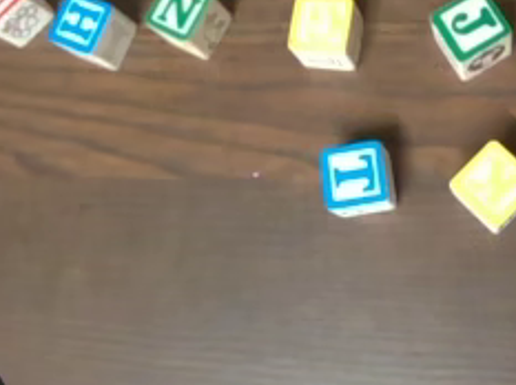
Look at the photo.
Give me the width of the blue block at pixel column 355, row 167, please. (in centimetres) 3.3cm
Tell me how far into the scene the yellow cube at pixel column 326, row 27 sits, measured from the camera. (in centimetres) About 36.0cm from the camera.
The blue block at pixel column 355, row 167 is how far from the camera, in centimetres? I'd say 34.2cm.
